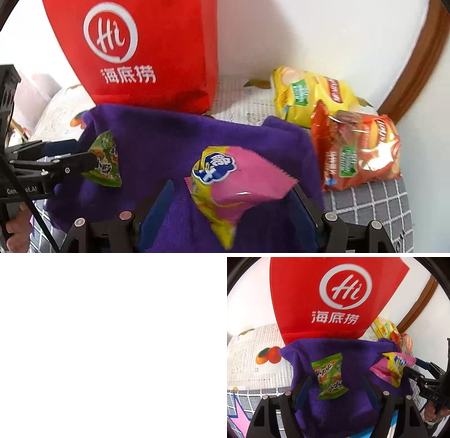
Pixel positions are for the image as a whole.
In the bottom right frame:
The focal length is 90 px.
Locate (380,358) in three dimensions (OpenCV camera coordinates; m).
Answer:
(0.136, 0.014, 0.247)

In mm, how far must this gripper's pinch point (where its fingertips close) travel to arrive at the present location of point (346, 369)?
73

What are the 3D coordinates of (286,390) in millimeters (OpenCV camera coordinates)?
(-103, 74, 140)

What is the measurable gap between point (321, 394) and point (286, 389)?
79mm

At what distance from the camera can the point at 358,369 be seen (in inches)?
8.27

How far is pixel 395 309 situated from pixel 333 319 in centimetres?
41.0

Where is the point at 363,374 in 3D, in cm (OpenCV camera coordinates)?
(6.8, 5.3, 20.8)

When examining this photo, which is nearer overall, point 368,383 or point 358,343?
point 368,383

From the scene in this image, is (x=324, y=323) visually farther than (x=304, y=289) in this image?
Yes

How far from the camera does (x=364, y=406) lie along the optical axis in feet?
0.540

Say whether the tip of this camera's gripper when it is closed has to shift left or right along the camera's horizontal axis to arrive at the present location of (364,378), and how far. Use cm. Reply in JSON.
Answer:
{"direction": "right", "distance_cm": 3.6}

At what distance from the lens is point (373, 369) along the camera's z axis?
21.9 cm

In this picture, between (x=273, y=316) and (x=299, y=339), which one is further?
(x=273, y=316)

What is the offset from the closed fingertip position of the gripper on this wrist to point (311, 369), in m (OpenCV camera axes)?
(-0.055, 0.000, 0.044)

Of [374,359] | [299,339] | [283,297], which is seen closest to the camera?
[283,297]

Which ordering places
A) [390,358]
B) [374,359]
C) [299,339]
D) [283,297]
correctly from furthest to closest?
1. [374,359]
2. [390,358]
3. [299,339]
4. [283,297]

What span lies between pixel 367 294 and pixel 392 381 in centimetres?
22.4

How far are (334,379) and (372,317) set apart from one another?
6.35 inches

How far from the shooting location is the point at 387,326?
0.288 meters

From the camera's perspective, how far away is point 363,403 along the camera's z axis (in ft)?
0.551

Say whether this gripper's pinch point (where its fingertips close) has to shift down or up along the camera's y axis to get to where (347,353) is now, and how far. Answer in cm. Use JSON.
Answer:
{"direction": "up", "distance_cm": 3.6}

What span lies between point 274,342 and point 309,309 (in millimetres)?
145

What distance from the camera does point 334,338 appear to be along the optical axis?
0.211 metres

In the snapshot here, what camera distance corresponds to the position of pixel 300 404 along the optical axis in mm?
68

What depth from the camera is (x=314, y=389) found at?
6.24 inches

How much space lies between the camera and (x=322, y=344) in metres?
0.188

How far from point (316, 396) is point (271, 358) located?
0.139 meters
